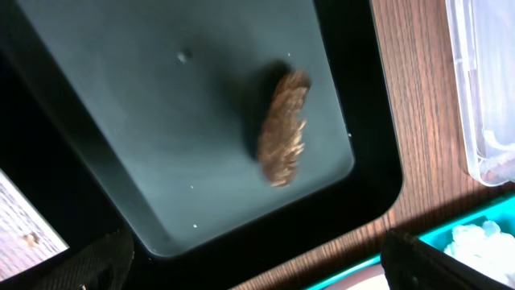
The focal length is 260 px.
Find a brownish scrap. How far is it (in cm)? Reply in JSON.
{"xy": [279, 146], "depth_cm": 17.3}
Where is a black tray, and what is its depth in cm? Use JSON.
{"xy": [330, 212], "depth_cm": 19.6}
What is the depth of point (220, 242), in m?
0.199
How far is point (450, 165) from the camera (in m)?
0.230
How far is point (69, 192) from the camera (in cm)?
15.0
